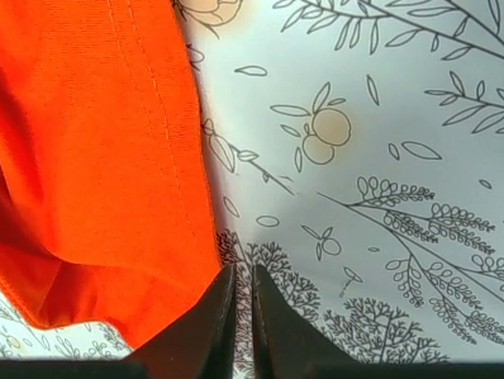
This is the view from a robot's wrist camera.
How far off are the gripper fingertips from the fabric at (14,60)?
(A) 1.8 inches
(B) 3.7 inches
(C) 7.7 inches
B
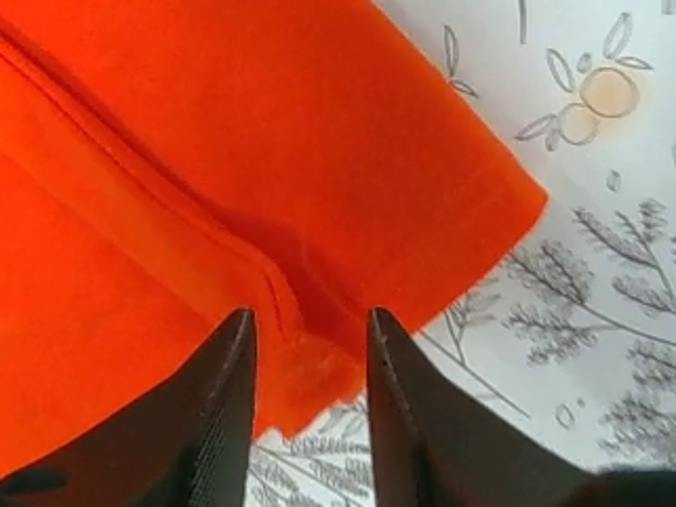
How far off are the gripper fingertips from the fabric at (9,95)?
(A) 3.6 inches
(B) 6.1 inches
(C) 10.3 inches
A
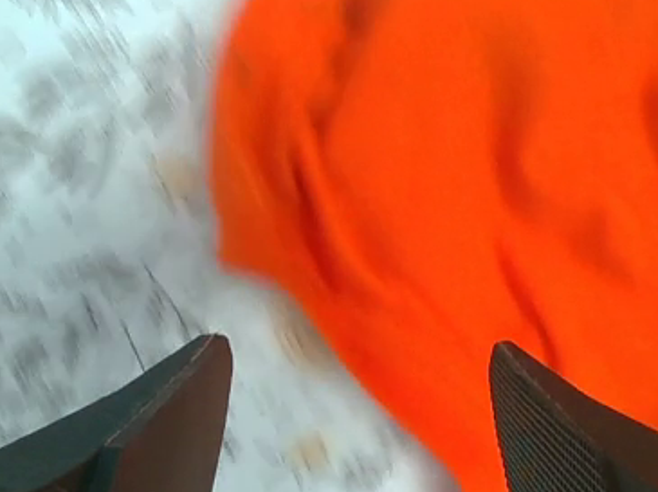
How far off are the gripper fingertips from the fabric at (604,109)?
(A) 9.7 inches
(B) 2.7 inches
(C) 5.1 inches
C
